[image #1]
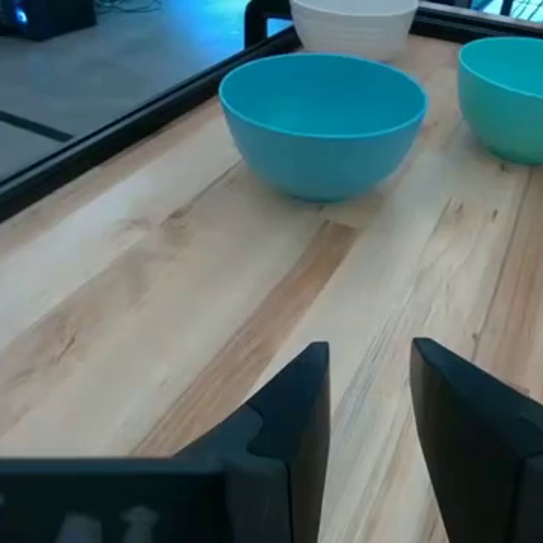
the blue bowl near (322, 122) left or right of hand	Left.
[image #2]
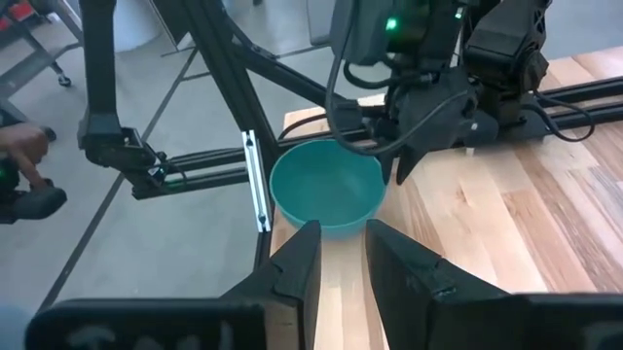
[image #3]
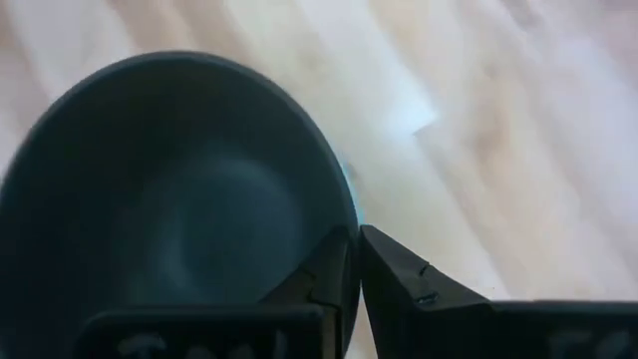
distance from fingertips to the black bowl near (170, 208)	0.097 metres.
